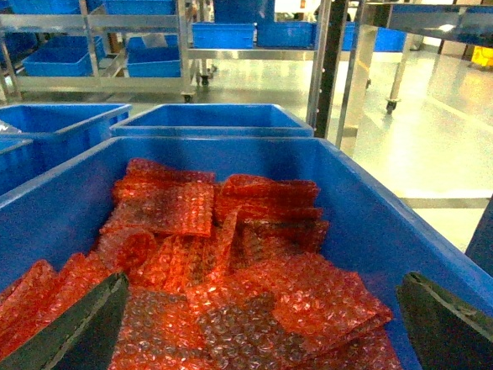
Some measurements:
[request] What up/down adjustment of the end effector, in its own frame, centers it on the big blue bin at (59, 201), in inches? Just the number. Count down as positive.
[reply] 4.3
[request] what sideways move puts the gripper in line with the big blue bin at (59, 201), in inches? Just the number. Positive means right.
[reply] -7.9
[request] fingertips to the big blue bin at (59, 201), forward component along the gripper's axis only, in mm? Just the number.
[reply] 239
